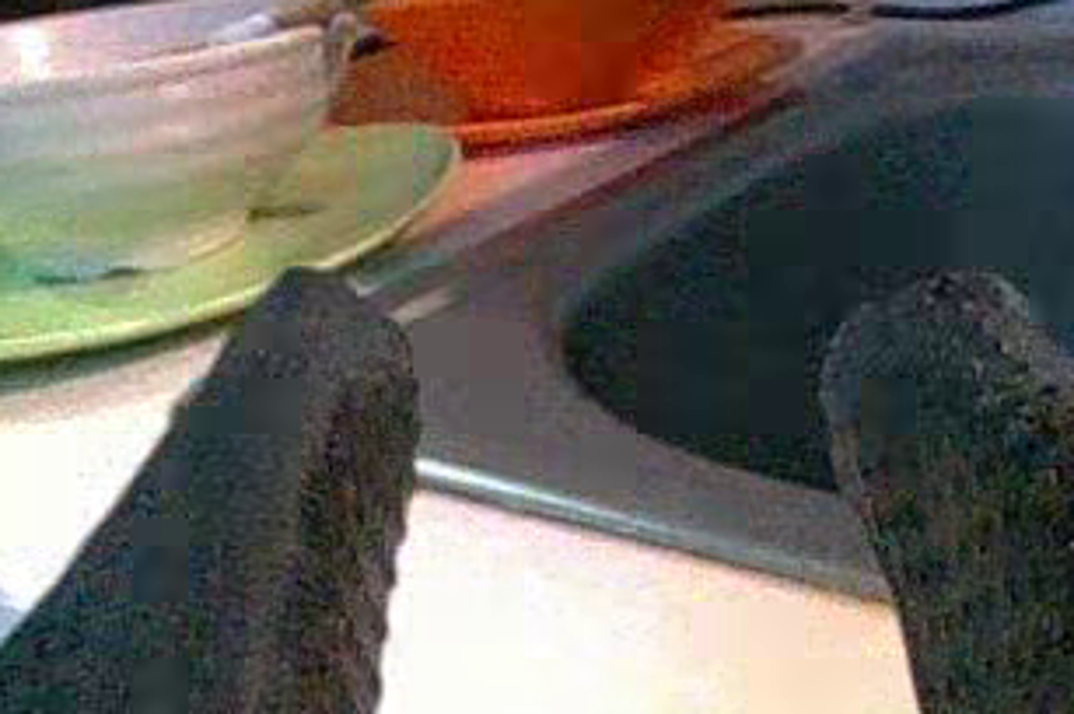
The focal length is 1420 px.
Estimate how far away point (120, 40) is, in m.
0.50
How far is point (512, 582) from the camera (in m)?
0.24
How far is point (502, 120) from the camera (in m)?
0.55
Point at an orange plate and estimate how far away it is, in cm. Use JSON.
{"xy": [729, 57], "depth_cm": 56.1}
